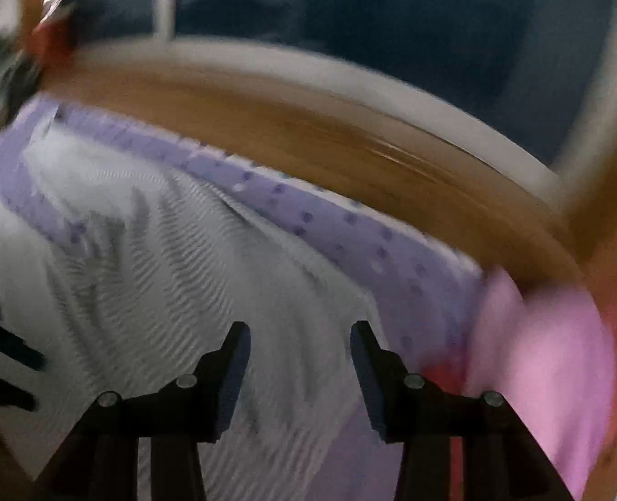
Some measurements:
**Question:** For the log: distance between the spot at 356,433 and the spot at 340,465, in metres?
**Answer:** roughly 0.026 metres

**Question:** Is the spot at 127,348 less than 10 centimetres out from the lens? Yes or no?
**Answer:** no

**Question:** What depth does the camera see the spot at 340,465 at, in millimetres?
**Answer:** roughly 142 millimetres

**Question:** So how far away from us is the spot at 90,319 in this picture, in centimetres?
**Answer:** roughly 16.6 centimetres

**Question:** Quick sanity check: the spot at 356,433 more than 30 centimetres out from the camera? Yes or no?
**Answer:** no

